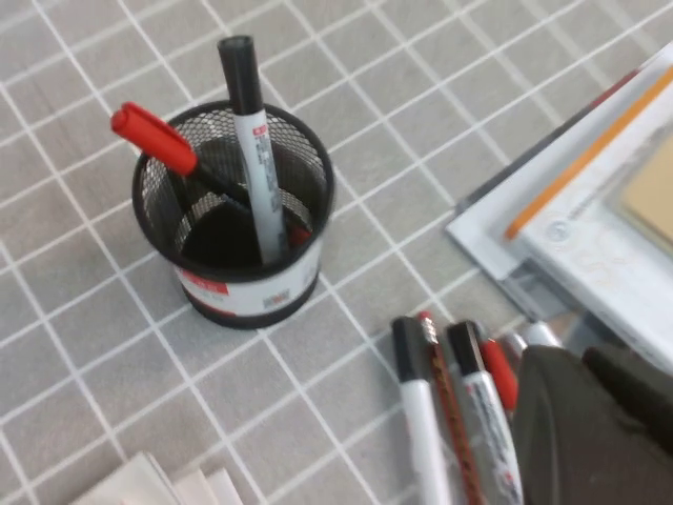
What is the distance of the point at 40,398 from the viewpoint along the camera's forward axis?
35.0 cm

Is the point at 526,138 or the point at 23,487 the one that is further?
the point at 526,138

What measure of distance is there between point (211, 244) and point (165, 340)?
61 millimetres

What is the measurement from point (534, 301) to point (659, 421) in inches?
11.93

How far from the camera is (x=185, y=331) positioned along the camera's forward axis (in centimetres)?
36.5

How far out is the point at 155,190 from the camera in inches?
11.82

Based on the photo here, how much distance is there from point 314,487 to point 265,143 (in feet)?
0.595

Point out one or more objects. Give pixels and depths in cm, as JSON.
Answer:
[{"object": "black-capped marker", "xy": [252, 147], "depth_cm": 28.3}, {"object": "red-capped pen", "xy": [159, 139], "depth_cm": 27.9}]

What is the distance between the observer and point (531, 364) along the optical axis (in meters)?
0.107

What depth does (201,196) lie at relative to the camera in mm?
354

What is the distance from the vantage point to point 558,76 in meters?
0.435

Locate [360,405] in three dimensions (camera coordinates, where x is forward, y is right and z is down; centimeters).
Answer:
(35.3, 1.7, 8.0)

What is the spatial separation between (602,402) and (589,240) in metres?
0.305

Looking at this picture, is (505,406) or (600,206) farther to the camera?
(600,206)

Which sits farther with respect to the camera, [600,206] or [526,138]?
[526,138]

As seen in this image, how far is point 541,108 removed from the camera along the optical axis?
42.5cm

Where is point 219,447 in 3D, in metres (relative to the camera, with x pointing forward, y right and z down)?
(0.343, -0.059, 0.100)

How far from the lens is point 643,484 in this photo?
2.69 inches
